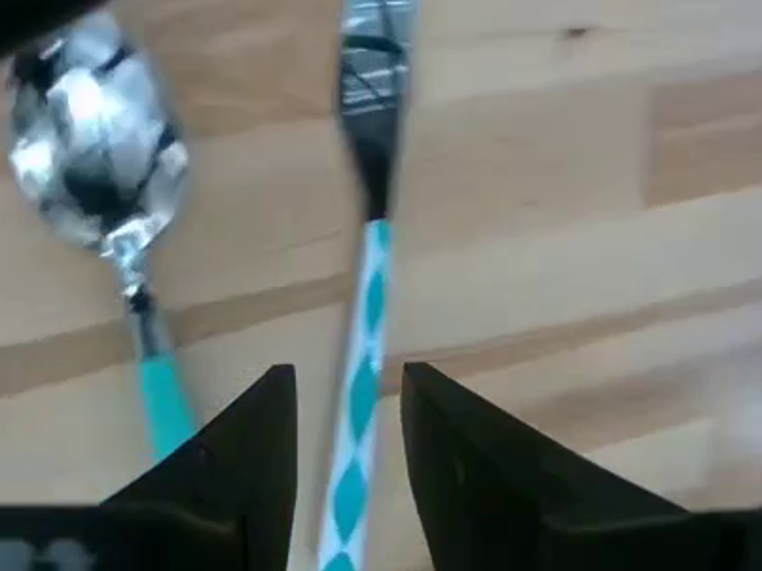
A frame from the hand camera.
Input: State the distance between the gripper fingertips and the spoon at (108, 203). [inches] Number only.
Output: 3.3
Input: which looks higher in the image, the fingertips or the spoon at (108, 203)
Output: the spoon at (108, 203)
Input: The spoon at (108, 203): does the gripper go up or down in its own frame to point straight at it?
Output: up
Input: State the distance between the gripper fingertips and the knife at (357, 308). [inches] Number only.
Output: 3.0
